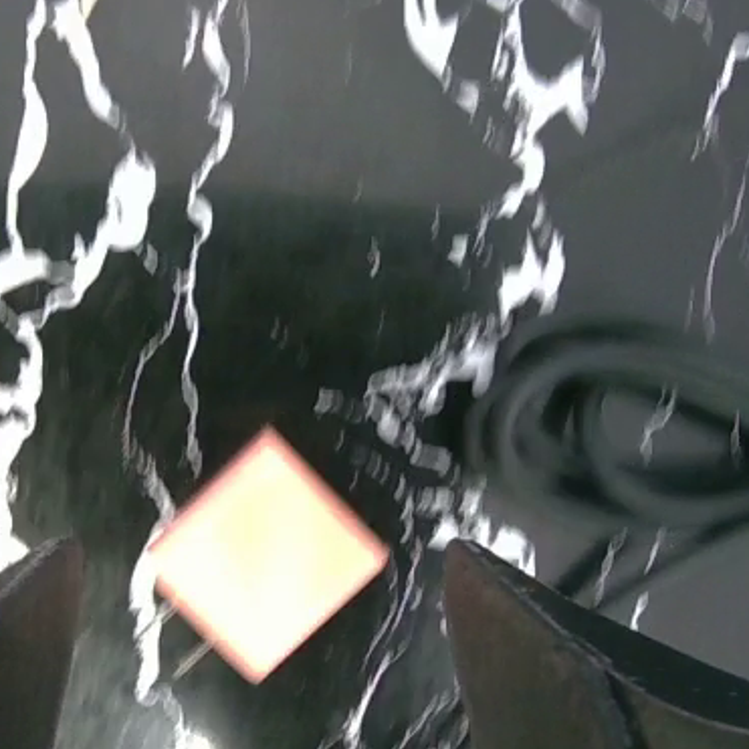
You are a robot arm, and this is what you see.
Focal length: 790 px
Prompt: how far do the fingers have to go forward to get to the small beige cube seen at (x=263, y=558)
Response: ~0.8 inches

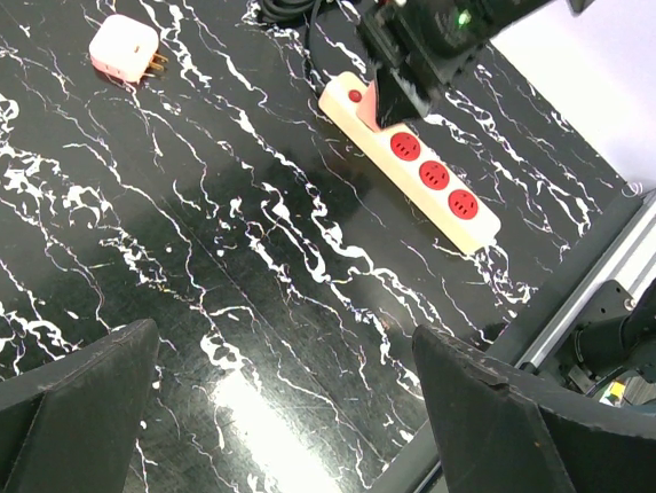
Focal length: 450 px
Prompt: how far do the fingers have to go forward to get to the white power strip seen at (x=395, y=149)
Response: ~13.5 inches

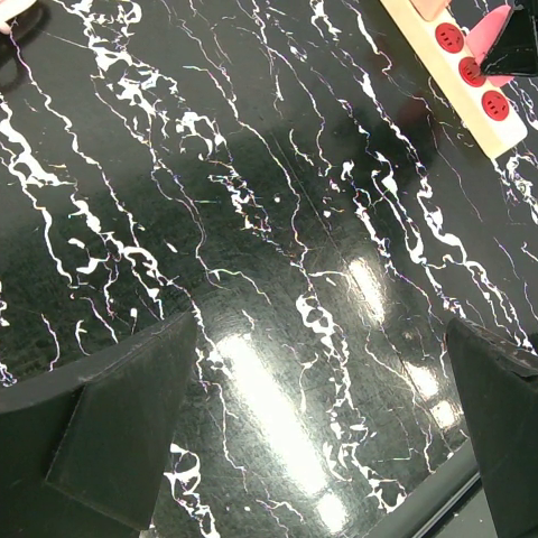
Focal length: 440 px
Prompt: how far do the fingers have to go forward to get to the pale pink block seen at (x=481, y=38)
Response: ~15.3 inches

